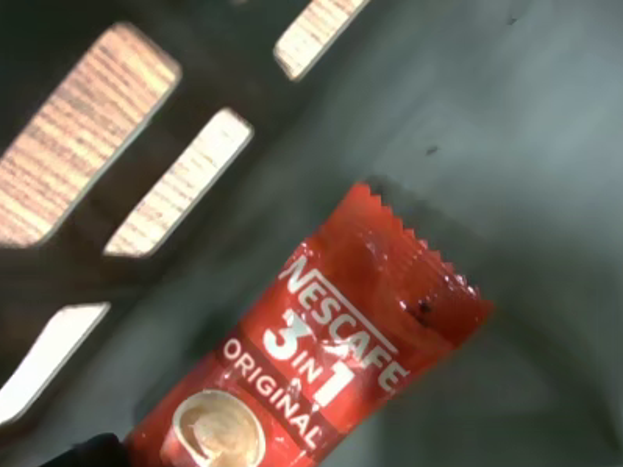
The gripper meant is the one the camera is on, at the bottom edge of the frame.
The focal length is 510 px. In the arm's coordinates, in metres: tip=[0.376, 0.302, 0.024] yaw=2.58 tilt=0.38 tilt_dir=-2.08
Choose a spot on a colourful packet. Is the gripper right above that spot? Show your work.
Colourful packet: pixel (367, 310)
Where the gripper would land: (384, 445)
Gap right in the image: about -0.003 m
Gap up in the image: about 0.029 m
Image right, in the arm's axes = (cos(yaw), sin(yaw)) = (cos(2.58), sin(2.58)) = (-0.846, 0.533)
Image up, in the arm's axes = (-sin(yaw), cos(yaw)) = (-0.533, -0.846)
Move = gap right * image right + gap up * image up = -0.003 * (-0.846, 0.533) + 0.029 * (-0.533, -0.846) = (-0.013, -0.026) m
New position = tip + move = (0.376, 0.302) + (-0.013, -0.026) = (0.363, 0.276) m
Distance to move = sqrt((-0.013)^2 + (-0.026)^2) = 0.029 m
Lined up (within 0.02 m)? 0.029 >= 0.02, so no
